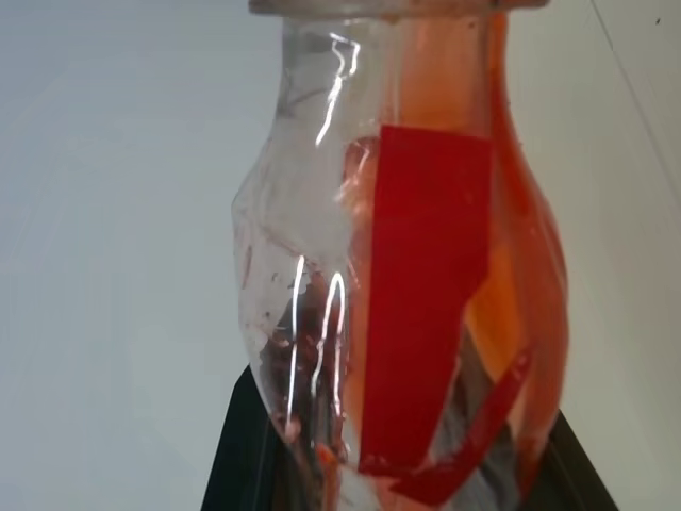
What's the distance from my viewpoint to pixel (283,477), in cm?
6.3 centimetres
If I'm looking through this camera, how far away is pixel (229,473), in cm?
6.2 centimetres
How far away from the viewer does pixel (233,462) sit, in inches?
2.4 inches
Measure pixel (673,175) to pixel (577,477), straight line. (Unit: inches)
9.9 inches
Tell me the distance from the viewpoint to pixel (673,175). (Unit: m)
0.242 metres
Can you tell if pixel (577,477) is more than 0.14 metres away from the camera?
no
